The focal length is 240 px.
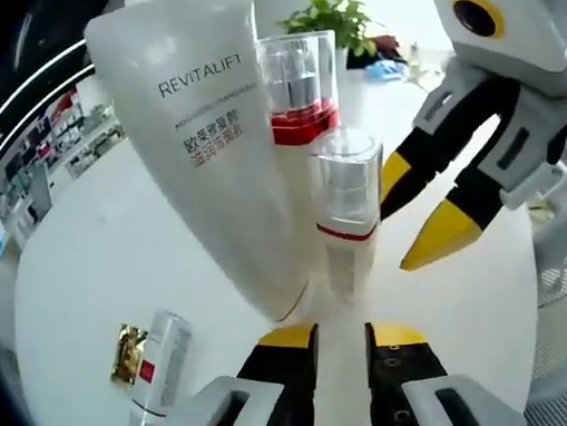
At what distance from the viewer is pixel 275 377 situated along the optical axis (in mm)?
63

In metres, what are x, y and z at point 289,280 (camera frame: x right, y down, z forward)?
(0.002, 0.035, 0.120)

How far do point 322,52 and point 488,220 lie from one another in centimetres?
10.9

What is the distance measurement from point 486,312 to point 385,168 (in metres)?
0.14

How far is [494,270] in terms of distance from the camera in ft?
0.46

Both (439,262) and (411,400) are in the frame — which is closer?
(411,400)

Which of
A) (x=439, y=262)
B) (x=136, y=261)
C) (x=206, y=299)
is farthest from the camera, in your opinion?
(x=136, y=261)

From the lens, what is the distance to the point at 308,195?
0.369ft

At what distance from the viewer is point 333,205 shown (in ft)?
0.33

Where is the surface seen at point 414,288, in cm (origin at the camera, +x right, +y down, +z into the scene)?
(10.0, 5.9, 15.6)

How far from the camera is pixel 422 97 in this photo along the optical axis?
48.9cm

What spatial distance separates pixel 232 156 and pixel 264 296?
0.228 ft

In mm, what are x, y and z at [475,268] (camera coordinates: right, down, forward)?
(162, 48, 149)

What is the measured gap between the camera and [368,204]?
0.311 feet

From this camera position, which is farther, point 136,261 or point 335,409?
point 136,261

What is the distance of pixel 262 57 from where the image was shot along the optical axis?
0.259 feet

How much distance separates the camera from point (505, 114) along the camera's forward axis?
7.2 centimetres

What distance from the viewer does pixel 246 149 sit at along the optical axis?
0.258 feet

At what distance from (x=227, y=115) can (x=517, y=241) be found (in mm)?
270

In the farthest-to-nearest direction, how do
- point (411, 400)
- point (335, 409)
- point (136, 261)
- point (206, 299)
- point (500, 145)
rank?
point (136, 261) > point (206, 299) > point (335, 409) > point (500, 145) > point (411, 400)

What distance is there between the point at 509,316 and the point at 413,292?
91mm

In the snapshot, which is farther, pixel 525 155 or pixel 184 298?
pixel 184 298

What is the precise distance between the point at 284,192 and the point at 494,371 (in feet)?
0.61
